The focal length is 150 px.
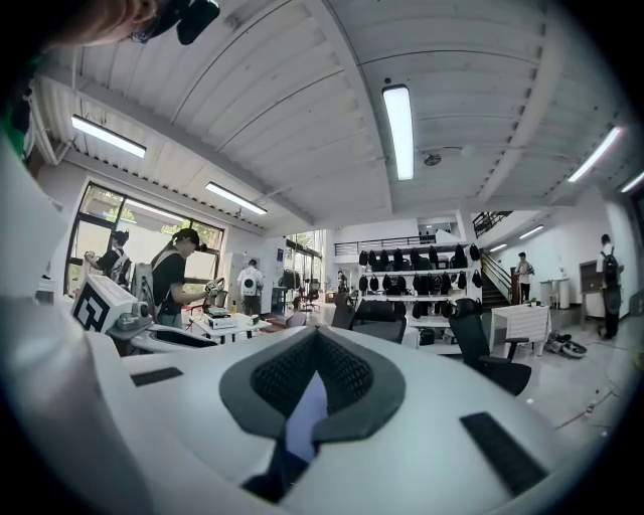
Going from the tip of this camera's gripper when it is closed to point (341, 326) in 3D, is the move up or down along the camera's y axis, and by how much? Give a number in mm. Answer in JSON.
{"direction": "down", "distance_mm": 643}

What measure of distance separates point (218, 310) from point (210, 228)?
3205 millimetres

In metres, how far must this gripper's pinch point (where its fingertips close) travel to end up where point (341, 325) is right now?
1.441

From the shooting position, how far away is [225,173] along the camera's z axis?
188.1cm

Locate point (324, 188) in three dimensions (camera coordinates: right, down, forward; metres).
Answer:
(0.066, -1.171, 2.587)

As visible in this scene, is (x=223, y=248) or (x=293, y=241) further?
(x=293, y=241)

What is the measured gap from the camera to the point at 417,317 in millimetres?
1975

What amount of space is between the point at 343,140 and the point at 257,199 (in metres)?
1.914

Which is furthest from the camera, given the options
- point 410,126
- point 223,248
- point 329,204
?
point 223,248

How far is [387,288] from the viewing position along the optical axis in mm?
2269

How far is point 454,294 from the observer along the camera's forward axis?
1.896 m

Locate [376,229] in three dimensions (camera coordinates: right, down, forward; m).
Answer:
(2.704, -1.174, 7.041)

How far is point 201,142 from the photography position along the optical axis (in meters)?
1.433

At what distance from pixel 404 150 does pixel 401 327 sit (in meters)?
1.669

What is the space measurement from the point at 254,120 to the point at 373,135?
4.287 ft

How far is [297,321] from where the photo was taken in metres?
1.922

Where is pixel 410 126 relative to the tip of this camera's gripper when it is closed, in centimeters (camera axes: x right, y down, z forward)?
(77.0, -114.9, 85.2)

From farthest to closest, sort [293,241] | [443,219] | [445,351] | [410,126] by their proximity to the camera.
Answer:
[443,219] → [293,241] → [445,351] → [410,126]

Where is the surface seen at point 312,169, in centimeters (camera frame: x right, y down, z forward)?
(-12.6, -127.9, 212.0)

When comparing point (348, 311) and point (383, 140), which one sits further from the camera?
point (383, 140)

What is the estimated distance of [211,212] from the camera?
326.7 cm

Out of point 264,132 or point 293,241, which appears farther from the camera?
point 293,241

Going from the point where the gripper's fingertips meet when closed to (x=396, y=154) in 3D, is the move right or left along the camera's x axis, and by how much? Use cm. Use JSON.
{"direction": "right", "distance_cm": 79.6}

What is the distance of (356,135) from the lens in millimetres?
1482

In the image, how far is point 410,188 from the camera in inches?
92.54

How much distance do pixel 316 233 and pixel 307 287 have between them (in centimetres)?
207.5

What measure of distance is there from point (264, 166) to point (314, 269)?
4.356 metres
